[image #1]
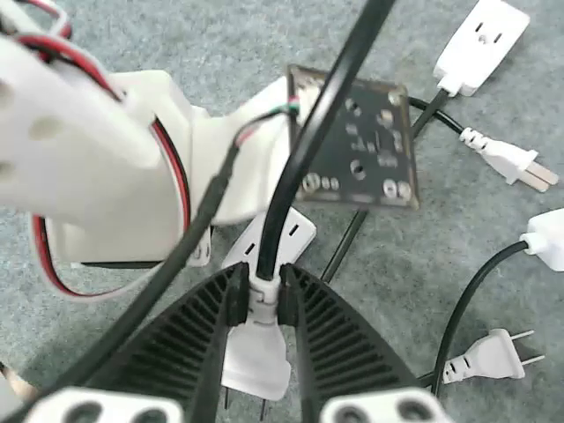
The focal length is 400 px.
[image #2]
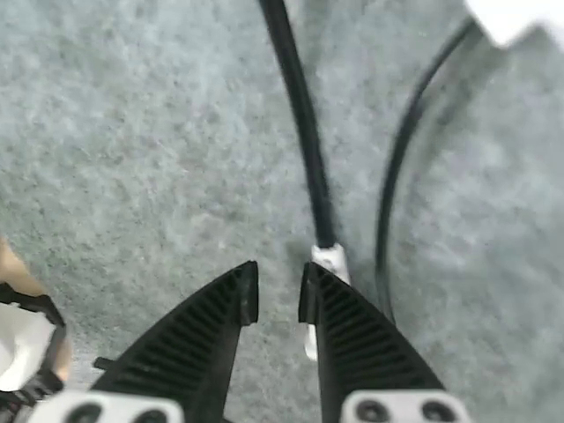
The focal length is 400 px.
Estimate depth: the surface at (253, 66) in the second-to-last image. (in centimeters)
Approximately 25.0 cm.
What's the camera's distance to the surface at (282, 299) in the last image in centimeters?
Approximately 14.0 cm.
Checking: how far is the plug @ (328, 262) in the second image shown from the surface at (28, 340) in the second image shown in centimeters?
Approximately 13.9 cm.
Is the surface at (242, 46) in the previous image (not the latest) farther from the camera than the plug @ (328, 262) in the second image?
Yes.
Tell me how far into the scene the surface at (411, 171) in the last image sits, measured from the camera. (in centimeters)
Approximately 10.6 cm.
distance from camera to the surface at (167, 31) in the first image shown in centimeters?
Approximately 25.8 cm.
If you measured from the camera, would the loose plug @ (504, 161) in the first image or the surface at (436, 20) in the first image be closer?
The loose plug @ (504, 161) in the first image.
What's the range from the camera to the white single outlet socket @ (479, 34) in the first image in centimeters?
Approximately 22.1 cm.
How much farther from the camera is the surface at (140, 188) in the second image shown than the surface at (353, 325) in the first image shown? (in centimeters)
3.5 cm.
